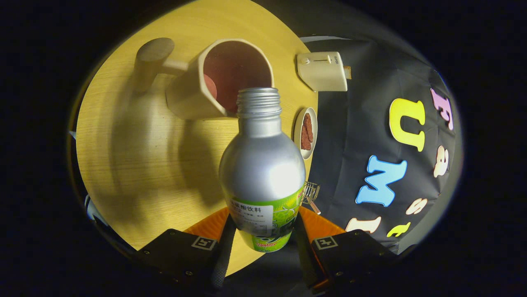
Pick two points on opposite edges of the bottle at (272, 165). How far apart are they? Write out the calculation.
Actual span ≈ 5.8 cm
Opposite edges: (220, 182), (302, 156)
Span in pixels = sqrt((302 - 220)^2 + (182 - 156)^2) = 86 px
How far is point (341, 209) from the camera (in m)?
0.657
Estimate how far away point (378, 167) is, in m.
0.537
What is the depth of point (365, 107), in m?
0.533
